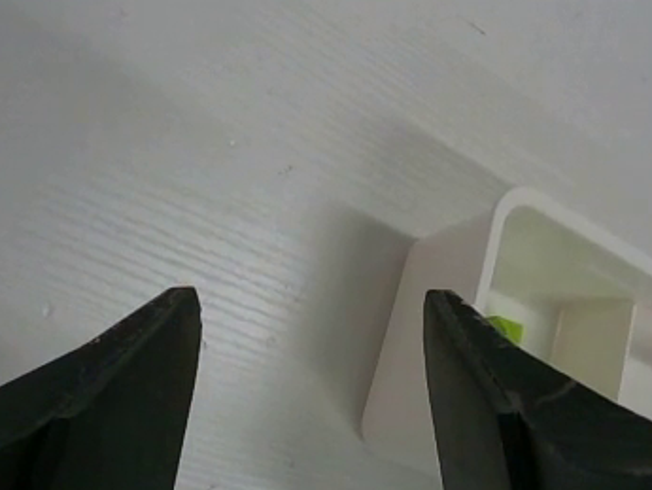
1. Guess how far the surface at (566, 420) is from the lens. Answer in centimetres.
8.1 cm.
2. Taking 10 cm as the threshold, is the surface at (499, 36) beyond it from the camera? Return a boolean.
True
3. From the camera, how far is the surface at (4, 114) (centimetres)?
22.0 cm.
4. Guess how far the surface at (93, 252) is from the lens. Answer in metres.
0.227 m.
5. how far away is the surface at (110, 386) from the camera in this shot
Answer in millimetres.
96 mm.
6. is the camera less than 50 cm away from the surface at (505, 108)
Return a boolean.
True
